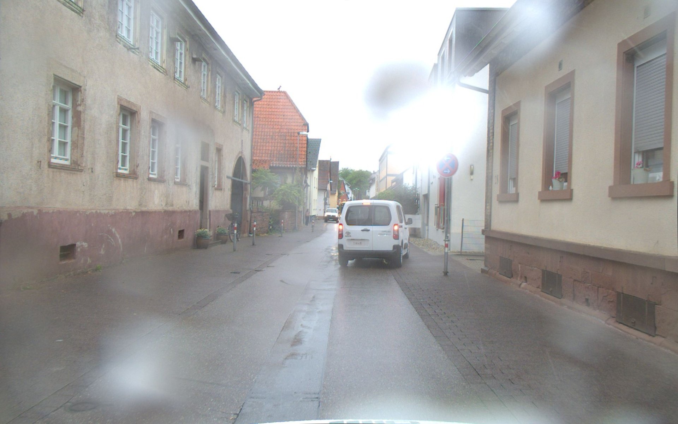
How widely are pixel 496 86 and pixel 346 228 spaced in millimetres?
5217

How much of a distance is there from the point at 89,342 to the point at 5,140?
4.41 m

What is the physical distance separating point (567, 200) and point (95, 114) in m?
9.29

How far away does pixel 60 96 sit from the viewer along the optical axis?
420 inches

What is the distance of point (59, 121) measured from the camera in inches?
421

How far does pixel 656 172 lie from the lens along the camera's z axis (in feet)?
25.1

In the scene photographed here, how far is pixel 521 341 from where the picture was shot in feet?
22.7

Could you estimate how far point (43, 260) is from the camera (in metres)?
9.88

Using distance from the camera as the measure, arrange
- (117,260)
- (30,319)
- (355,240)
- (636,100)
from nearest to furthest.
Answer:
1. (30,319)
2. (636,100)
3. (117,260)
4. (355,240)

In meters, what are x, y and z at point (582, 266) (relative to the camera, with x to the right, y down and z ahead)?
(3.75, 0.88, 8.98)

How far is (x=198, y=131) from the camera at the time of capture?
63.8 ft

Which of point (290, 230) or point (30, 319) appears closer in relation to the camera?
point (30, 319)

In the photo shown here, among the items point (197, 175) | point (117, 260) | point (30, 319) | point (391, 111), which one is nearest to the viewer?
point (30, 319)

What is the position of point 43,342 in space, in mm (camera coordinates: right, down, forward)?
(-3177, 1349, 6027)

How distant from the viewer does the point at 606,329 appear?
759cm

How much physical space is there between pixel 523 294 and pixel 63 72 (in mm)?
9402

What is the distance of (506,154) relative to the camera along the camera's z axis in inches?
529

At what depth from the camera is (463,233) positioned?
75.6ft

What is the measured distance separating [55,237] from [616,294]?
9.25 m

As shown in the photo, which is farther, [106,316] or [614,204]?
[614,204]

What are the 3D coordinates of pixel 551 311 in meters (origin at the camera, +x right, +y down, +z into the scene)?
(3.23, 1.54, 8.92)

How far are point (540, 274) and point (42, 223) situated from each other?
8.99 m

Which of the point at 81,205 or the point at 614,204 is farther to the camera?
the point at 81,205
